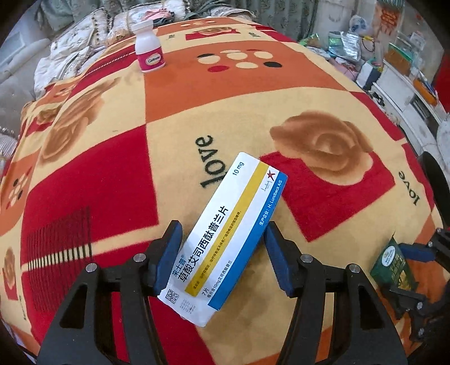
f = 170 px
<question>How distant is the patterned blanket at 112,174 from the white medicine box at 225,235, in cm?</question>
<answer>Straight line: 13.1 centimeters.</answer>
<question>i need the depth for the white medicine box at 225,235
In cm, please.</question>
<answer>Close to 10.6 centimeters.</answer>
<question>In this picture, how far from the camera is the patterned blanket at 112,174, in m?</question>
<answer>The depth is 0.153 meters.</answer>
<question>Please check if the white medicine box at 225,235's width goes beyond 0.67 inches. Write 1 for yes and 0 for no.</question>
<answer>1</answer>
